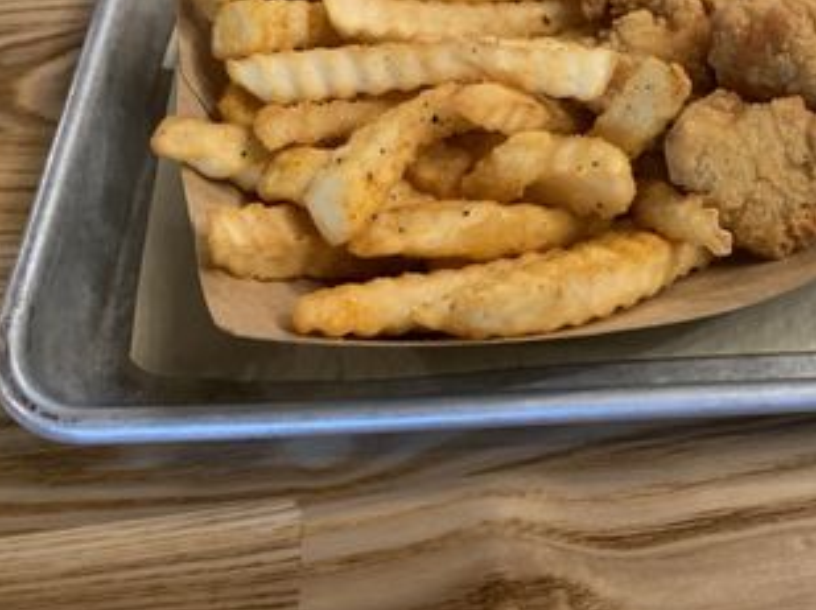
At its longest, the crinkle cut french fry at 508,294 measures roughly 8.8 centimetres.
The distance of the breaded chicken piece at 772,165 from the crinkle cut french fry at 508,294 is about 7.3 centimetres.
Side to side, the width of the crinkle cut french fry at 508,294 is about 1.5 centimetres.
